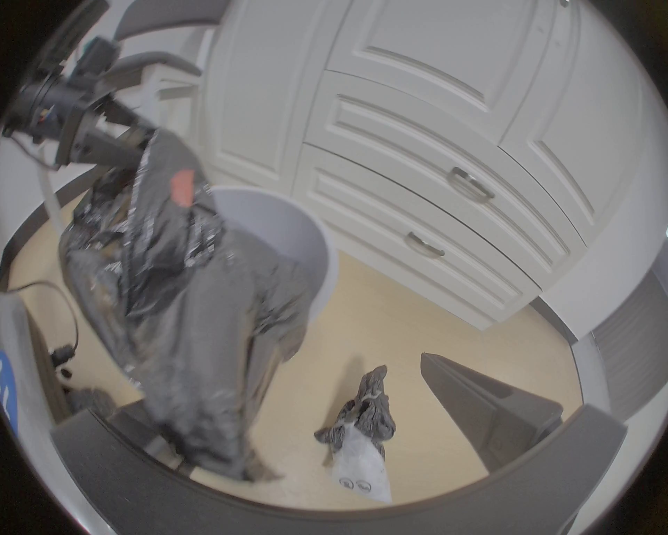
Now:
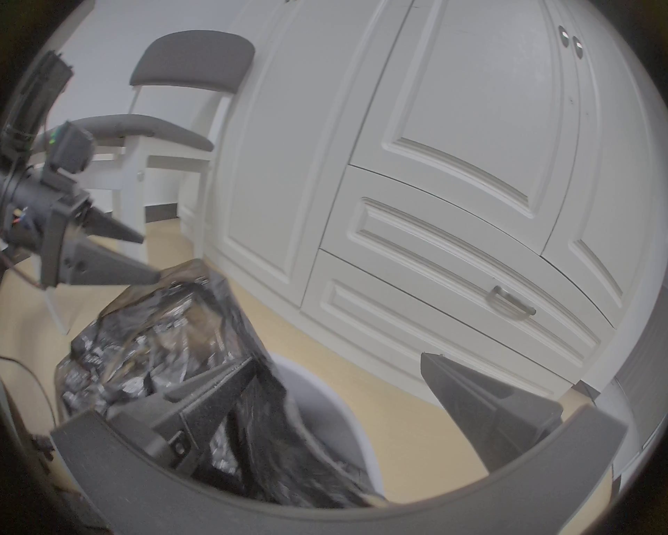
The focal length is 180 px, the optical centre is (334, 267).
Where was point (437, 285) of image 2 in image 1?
[404, 165]
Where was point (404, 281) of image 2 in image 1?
[375, 163]
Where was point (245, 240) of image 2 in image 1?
[238, 149]
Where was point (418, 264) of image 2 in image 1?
[386, 147]
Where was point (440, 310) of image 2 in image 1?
[408, 189]
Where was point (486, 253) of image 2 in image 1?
[445, 138]
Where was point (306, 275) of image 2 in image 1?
[294, 169]
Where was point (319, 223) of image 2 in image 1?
[302, 121]
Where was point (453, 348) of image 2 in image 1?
[422, 227]
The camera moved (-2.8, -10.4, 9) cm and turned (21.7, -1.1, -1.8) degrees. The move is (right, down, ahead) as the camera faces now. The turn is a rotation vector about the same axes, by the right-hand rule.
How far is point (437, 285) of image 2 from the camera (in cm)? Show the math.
Same point in image 1: (404, 165)
Lens distortion: too large to triangulate
Depth ≈ 30.5 cm
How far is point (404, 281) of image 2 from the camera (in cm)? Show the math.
Same point in image 1: (375, 163)
Lens distortion: too large to triangulate
Depth ≈ 33.3 cm
